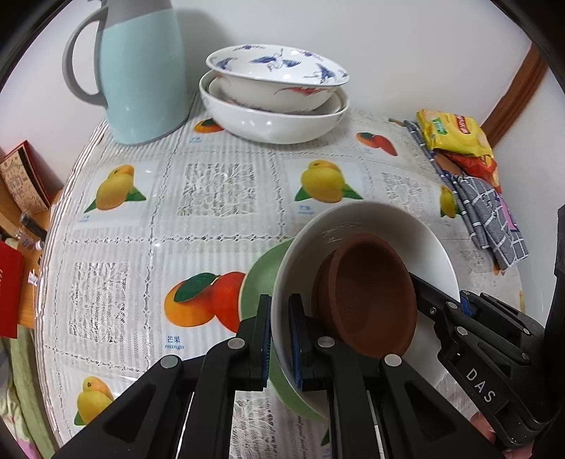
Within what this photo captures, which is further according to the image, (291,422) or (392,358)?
(291,422)

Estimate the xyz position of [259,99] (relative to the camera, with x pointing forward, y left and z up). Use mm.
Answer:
(191, 21, 154)

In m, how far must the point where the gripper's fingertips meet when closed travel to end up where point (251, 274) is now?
0.029

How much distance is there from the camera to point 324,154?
0.262m

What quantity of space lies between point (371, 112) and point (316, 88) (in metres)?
0.276

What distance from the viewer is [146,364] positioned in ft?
0.446

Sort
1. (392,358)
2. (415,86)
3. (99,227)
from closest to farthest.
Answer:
(392,358), (99,227), (415,86)

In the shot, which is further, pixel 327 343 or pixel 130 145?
pixel 130 145

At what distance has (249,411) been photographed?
0.448ft

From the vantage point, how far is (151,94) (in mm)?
178

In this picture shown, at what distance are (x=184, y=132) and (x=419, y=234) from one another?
0.293 m

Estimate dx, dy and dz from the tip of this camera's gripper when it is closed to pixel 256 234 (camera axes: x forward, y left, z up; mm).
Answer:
(69, 20, 46)

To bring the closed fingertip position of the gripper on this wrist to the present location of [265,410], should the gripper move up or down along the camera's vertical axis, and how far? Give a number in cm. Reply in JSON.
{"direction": "down", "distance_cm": 9.9}

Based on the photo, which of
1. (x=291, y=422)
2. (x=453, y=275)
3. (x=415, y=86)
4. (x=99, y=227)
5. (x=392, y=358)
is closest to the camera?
(x=392, y=358)

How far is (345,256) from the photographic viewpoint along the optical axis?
4.45 inches

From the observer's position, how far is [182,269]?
0.574 feet

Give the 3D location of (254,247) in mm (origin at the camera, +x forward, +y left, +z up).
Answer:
(195, 22, -1)

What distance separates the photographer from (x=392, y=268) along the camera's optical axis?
120 mm

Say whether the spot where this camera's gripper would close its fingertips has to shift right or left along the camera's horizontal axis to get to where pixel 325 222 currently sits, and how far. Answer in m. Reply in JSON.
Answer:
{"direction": "right", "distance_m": 0.024}

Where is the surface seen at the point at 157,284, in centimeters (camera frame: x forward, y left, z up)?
(16.5, 10.5, -3.3)

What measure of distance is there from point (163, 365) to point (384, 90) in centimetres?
52.4

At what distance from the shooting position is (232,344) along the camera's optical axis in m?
0.076

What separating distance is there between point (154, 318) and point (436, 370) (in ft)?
0.692

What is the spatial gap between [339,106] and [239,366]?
287mm

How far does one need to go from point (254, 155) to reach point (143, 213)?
0.143 metres

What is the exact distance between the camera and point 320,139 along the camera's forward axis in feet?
0.911
